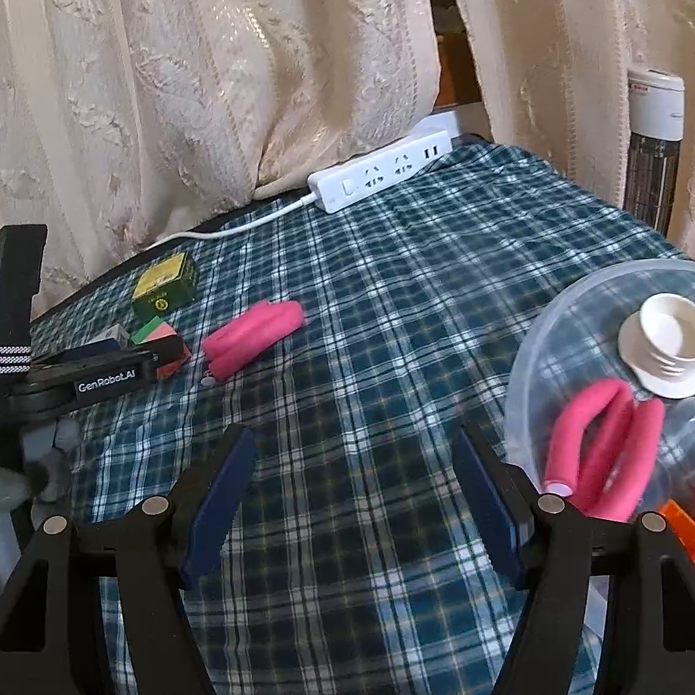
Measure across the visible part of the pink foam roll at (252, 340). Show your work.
True size ≈ 7.9 cm
Edges: (210, 370), (300, 306)
Apparent size = sqrt((300 - 210)^2 + (370 - 306)^2) = 110 px
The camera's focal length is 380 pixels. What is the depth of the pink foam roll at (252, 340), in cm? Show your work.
Distance from the camera = focal length * true size / apparent size = 380 * 7.9 / 110 = 27.3 cm
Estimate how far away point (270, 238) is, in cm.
40.2
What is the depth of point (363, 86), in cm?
31.5
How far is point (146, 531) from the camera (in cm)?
6.3
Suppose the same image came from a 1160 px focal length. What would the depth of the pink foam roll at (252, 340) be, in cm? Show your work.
Distance from the camera = focal length * true size / apparent size = 1160 * 7.9 / 110 = 83.3 cm
